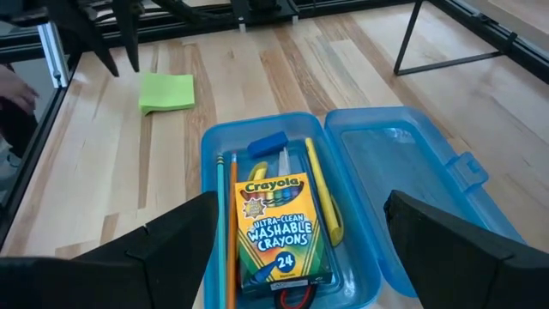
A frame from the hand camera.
If both were the same real size, which would look bigger in the photo: the red scissors handle or the blue eraser? Return JSON.
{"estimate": "the red scissors handle"}
If the picture were mirrored top-to-bottom, would the red scissors handle then sit nearer the bottom edge than the blue eraser? Return JSON.
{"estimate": "no"}
